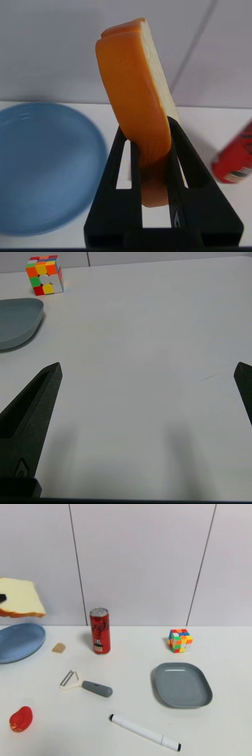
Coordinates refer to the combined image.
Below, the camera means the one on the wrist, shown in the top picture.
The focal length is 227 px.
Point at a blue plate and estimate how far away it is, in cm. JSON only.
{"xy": [24, 164], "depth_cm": 32.8}
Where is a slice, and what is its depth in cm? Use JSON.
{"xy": [137, 90], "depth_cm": 10.1}
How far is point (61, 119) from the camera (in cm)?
37.5
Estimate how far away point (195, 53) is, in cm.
35.7
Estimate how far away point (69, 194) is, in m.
0.32
